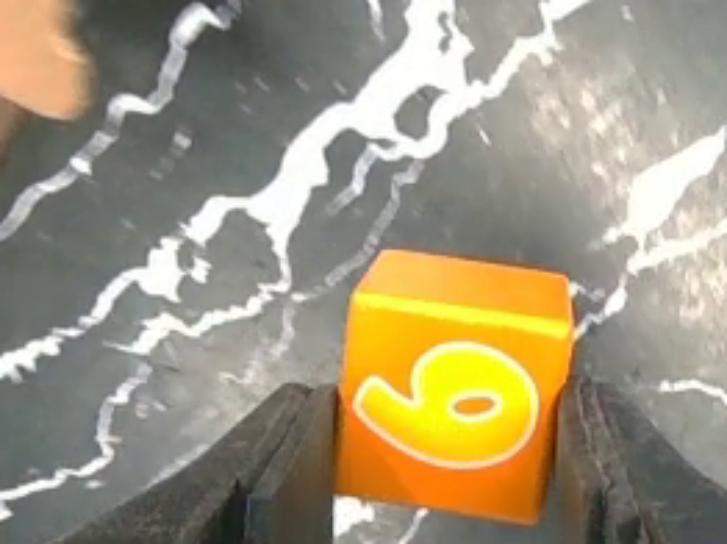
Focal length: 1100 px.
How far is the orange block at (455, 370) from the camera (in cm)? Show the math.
Actual span ≈ 3.6 cm
Edges: (434, 506), (472, 262)
Span in the image = √((472 - 434)² + (506 - 262)²) = 247 px
Distance = focal length × actual span / span in the image = 1100 × 3.6 / 247 = 16.0 cm
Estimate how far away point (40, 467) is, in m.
0.237
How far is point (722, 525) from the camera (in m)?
0.092
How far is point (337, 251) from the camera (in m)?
0.232
